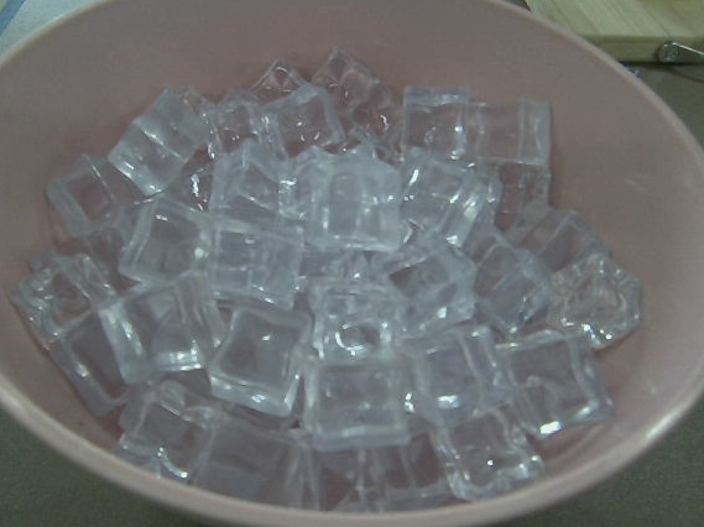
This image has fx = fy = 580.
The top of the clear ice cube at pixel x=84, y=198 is 6.6 cm above the work surface.
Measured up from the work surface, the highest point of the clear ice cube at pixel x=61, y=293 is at 6.6 cm.
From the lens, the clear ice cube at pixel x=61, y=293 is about 15.9 cm away.
